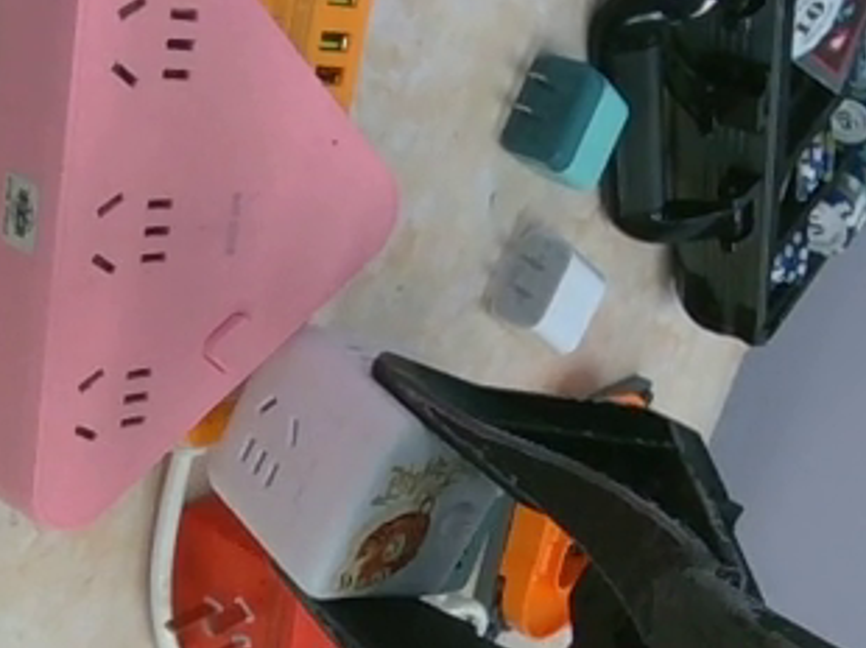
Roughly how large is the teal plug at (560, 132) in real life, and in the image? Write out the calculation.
Actual size ≈ 4.3 cm
Endpoints: (543, 170), (591, 66)
Size in pixels = √((591 - 543)² + (170 - 66)²) = 115 px
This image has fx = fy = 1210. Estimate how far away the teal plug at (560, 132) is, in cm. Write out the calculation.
Depth = focal length × actual size / size in pixels = 1210 × 4.3 / 115 = 45.2 cm
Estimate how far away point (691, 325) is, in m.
0.704
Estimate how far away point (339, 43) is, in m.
0.338
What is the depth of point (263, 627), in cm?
40.7
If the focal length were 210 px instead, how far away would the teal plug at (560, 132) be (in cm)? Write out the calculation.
Depth = focal length × actual size / size in pixels = 210 × 4.3 / 115 = 7.9 cm
